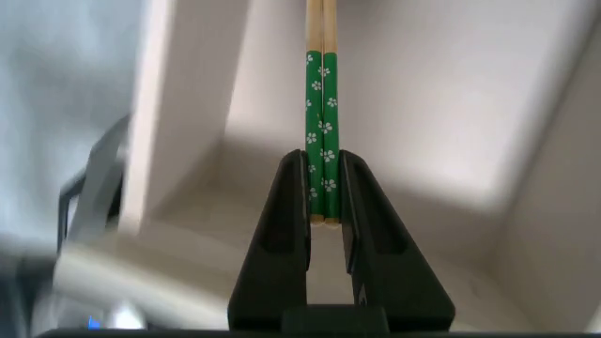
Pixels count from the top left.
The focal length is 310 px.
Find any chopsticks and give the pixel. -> (316, 84)
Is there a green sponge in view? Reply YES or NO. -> NO.
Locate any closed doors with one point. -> Not in this picture.
